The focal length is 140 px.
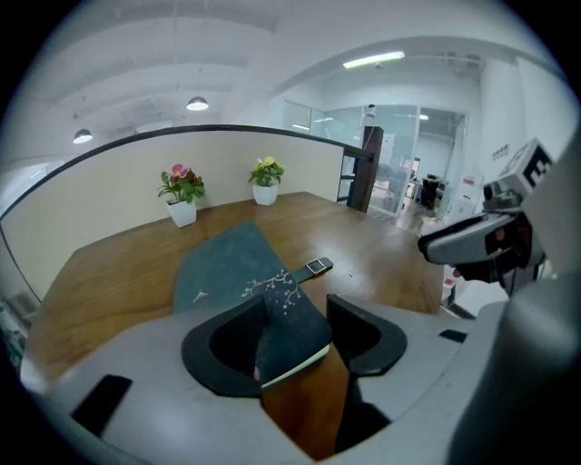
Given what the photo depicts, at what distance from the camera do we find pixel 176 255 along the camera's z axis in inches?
8.37

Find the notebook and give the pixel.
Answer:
[273, 291]

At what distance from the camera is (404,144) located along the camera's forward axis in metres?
2.151

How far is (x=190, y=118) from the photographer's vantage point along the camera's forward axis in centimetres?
298.4

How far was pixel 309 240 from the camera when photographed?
285mm

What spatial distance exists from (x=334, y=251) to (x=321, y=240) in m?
0.041

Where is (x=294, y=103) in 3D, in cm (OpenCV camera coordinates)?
(-1.8, -310.6, 269.3)

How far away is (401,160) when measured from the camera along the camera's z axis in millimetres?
2330

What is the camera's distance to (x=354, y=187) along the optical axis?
3.722ft

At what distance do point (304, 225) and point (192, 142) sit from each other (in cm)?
42.2

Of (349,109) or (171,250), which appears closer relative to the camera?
(171,250)

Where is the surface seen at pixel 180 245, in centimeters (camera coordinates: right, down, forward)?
(-24.4, 3.5, 23.9)

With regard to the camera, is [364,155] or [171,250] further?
[364,155]

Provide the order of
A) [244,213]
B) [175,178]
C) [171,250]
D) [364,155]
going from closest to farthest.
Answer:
[171,250] → [175,178] → [244,213] → [364,155]

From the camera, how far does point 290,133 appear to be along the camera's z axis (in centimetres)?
49.7

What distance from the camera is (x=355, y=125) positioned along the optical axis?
2.771 metres

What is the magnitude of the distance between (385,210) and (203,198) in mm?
3629

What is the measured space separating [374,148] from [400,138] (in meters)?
2.216
